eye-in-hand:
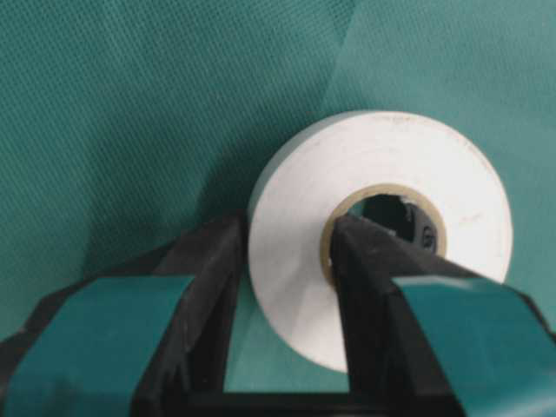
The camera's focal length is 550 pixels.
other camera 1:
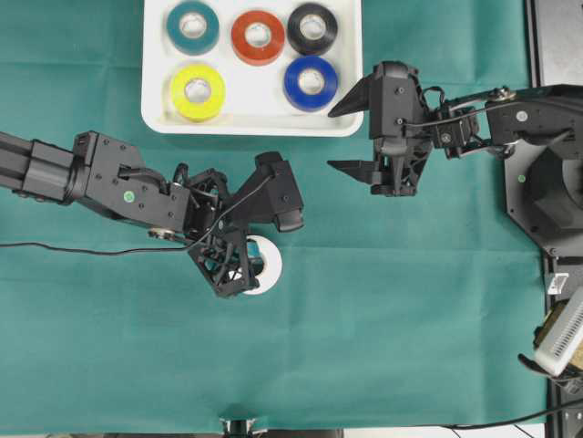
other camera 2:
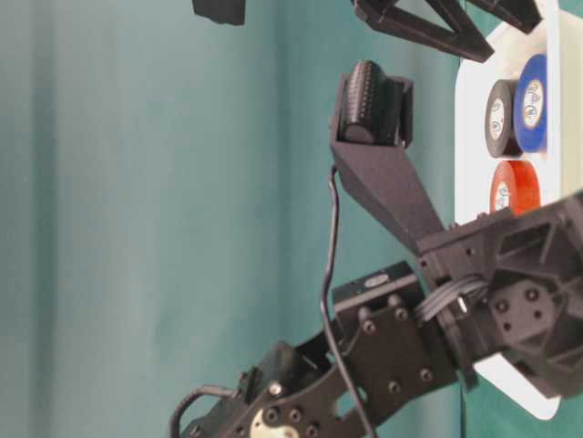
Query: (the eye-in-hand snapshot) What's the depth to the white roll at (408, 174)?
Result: 14.3 centimeters
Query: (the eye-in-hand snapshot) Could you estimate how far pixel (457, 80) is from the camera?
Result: 17.0 centimeters
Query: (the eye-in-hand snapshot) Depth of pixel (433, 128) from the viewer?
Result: 14.2 centimeters
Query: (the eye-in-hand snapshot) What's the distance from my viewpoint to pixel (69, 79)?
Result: 14.7 centimeters
